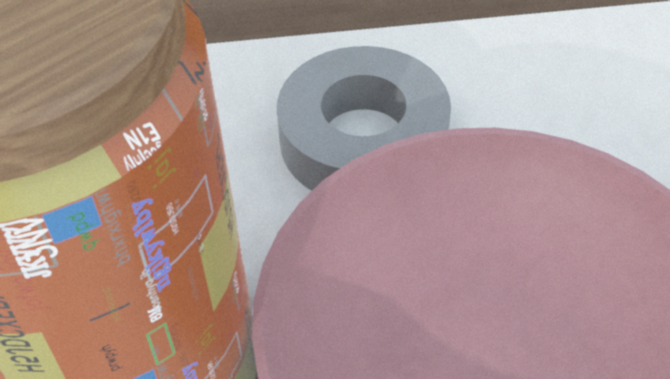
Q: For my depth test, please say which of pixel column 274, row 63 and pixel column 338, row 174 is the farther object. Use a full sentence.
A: Comparing pixel column 274, row 63 with pixel column 338, row 174, the object at greater depth is pixel column 274, row 63.
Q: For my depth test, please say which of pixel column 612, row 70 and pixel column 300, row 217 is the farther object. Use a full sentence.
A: Comparing pixel column 612, row 70 with pixel column 300, row 217, the object at greater depth is pixel column 612, row 70.
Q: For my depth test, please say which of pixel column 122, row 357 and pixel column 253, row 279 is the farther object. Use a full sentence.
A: Comparing pixel column 122, row 357 with pixel column 253, row 279, the object at greater depth is pixel column 253, row 279.
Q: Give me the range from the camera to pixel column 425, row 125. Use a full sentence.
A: The z-distance from the camera to pixel column 425, row 125 is 339 millimetres.
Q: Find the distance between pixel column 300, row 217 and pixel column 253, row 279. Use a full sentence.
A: Going straight from pixel column 300, row 217 to pixel column 253, row 279 covers 40 millimetres.
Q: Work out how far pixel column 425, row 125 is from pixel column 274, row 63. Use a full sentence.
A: The segment joining pixel column 425, row 125 and pixel column 274, row 63 has a length of 83 millimetres.
